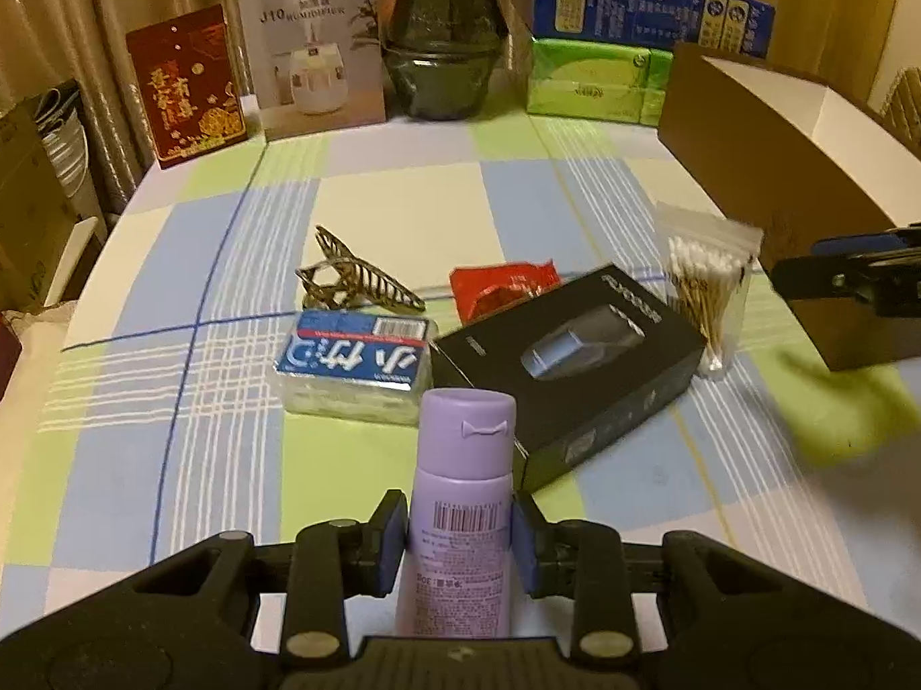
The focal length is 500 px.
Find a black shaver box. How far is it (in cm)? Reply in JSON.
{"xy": [595, 354], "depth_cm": 23.8}
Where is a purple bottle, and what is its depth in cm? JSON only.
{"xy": [453, 587], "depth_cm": 13.3}
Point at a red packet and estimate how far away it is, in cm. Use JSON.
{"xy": [181, 60], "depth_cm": 36.4}
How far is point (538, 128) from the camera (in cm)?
48.6
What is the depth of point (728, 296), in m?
0.251
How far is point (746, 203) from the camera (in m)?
0.360
